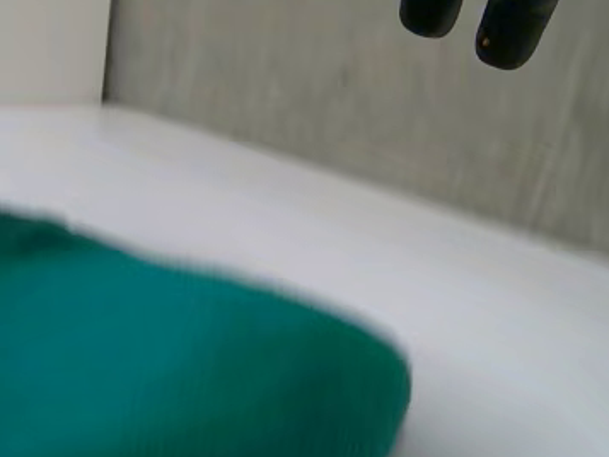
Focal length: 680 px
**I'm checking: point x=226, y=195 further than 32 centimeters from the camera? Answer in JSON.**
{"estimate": true}

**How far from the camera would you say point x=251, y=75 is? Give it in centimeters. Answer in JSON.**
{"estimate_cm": 76.2}

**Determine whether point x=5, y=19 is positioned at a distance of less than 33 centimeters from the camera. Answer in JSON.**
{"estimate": false}

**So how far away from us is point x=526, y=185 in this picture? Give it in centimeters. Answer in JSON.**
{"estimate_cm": 61.6}

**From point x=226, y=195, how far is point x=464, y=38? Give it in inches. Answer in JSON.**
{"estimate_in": 10.1}

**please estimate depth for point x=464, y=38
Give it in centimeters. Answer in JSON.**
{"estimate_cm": 62.2}

